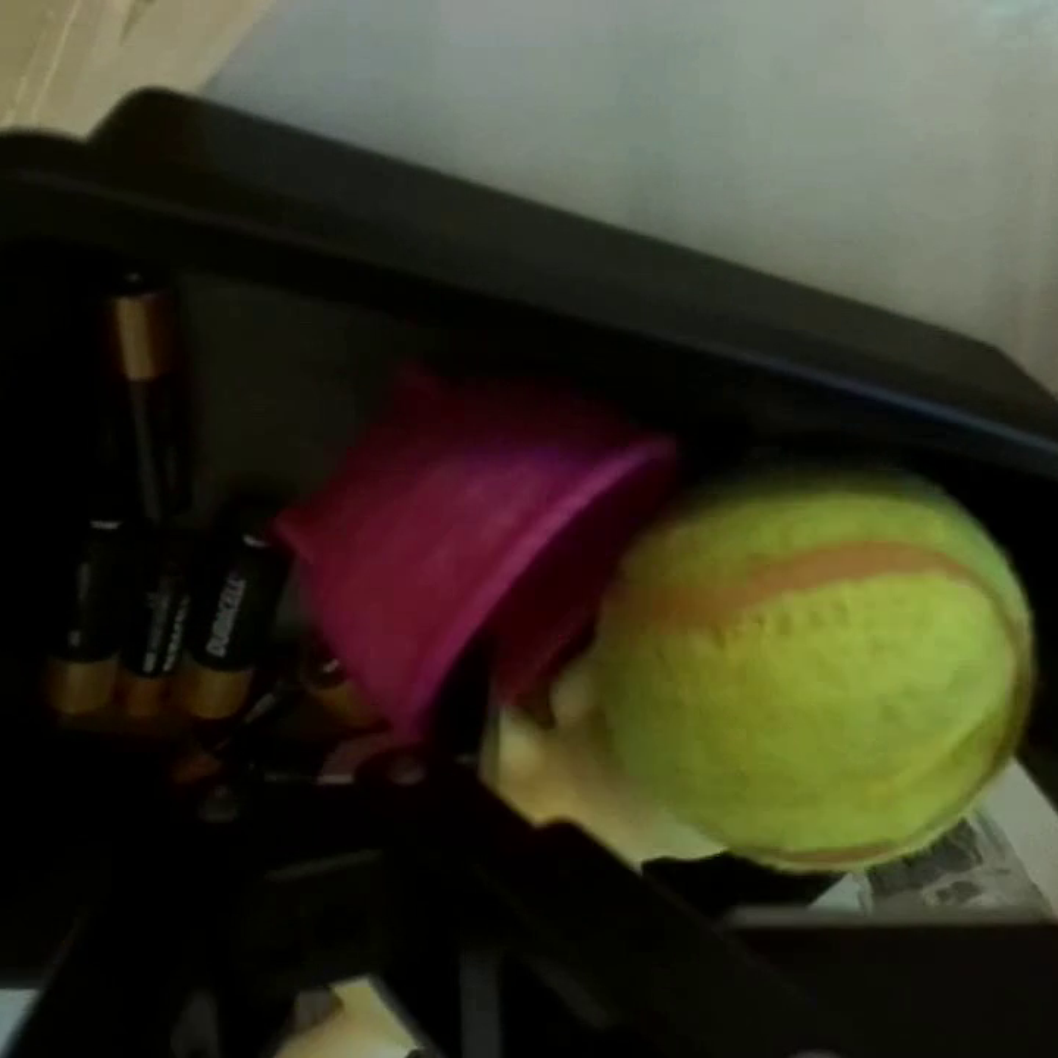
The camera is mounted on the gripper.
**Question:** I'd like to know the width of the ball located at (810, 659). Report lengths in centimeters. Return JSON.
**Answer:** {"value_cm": 6.1}

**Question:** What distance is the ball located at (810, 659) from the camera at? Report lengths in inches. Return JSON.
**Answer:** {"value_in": 5.4}

